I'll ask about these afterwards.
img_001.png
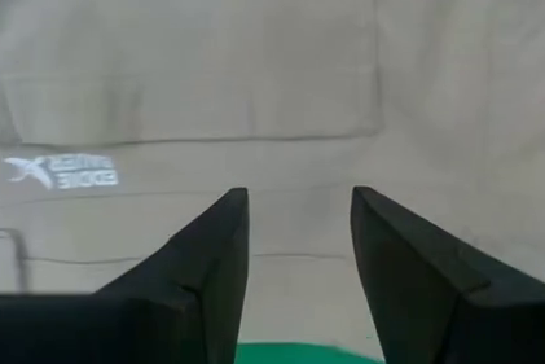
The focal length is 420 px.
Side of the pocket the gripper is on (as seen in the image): right
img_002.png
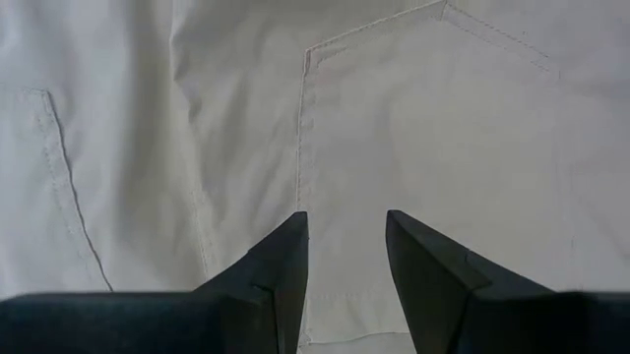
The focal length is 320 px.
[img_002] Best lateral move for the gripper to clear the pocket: left.
